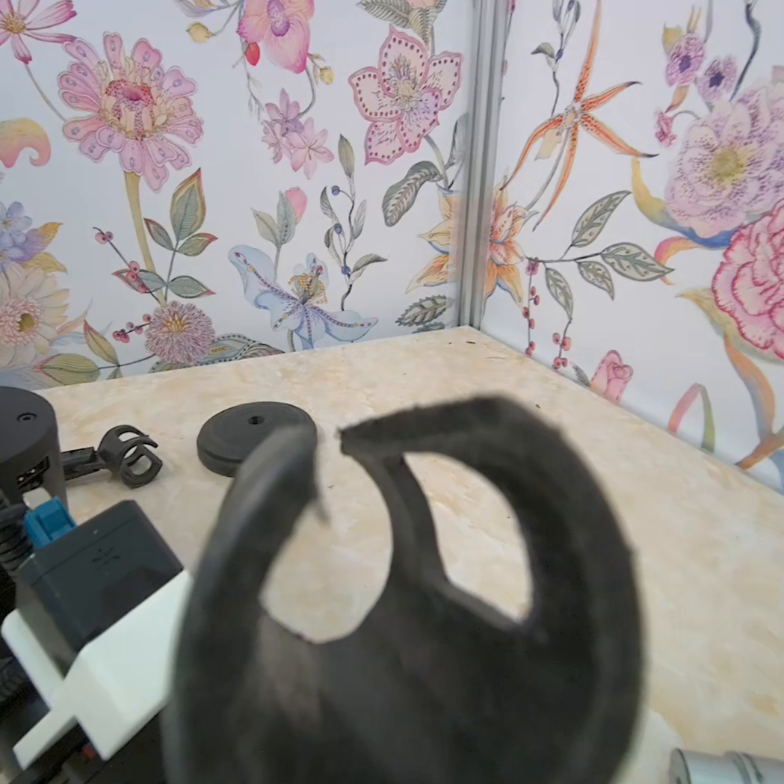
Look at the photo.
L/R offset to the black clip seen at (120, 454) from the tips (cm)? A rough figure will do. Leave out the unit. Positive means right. -20
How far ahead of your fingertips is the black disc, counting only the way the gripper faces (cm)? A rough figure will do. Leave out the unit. 34
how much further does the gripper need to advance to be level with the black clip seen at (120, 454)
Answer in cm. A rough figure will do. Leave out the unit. 30
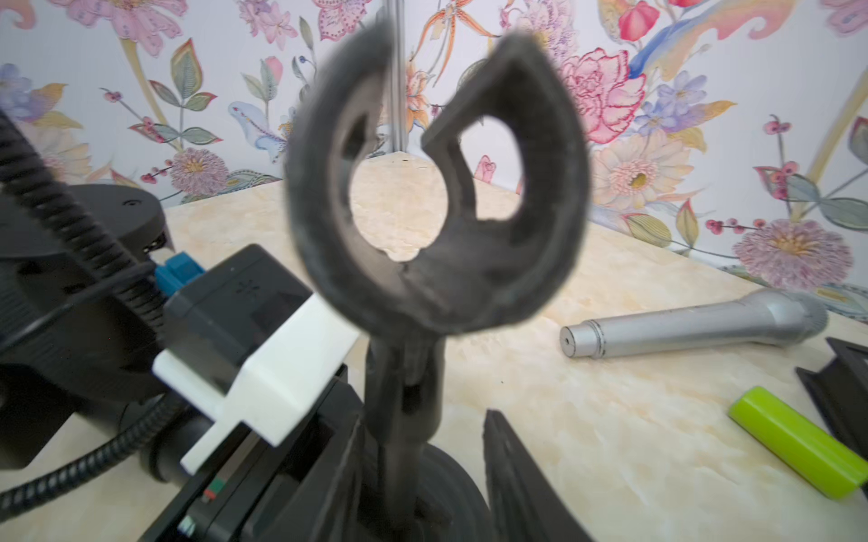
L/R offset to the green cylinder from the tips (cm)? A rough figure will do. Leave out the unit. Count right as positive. 24
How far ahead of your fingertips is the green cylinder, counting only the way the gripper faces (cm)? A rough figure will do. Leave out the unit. 9
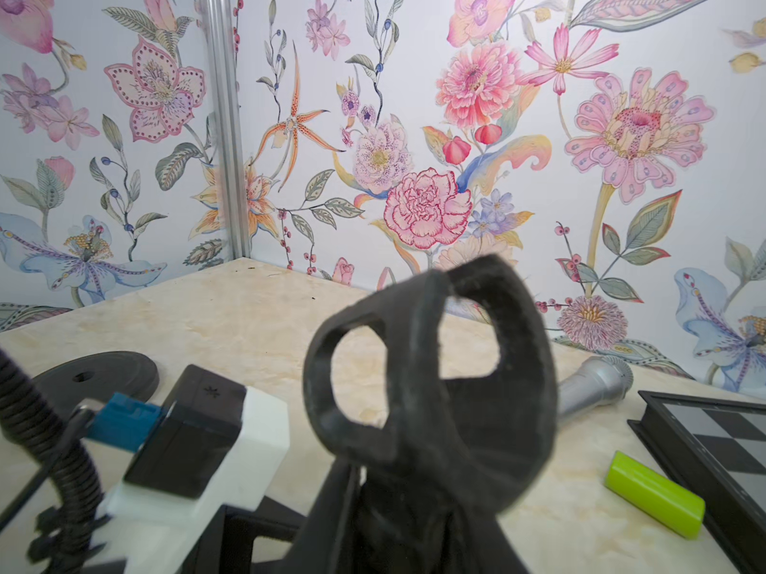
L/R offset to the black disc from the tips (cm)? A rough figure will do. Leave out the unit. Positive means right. -30
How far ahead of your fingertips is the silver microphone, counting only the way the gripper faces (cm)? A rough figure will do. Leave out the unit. 20
